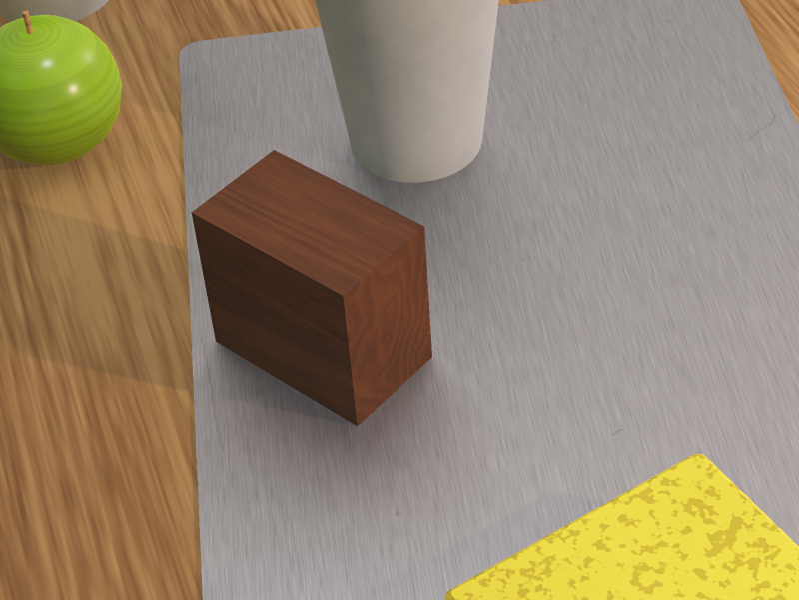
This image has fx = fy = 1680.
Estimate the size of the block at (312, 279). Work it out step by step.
Real span ~ 10.3 cm
Edge pixels: (195, 209), (431, 351)
Span in pixels = sqrt((431 - 195)**2 + (351 - 209)**2) = 275 px
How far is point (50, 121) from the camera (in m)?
0.693
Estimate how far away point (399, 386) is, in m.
0.622
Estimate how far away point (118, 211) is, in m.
0.706
